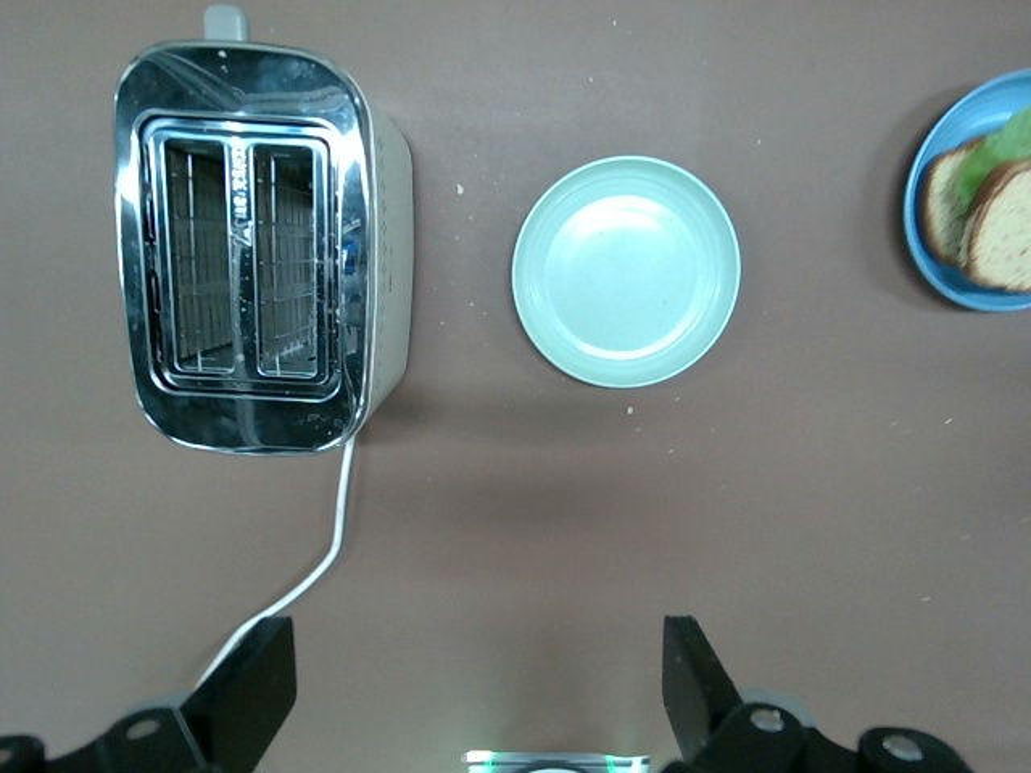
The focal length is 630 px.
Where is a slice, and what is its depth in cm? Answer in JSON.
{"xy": [996, 234], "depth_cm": 50.5}
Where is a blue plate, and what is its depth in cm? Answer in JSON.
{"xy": [629, 258], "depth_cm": 55.3}
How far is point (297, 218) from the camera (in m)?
0.428
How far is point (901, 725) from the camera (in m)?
0.677
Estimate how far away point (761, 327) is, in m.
0.576
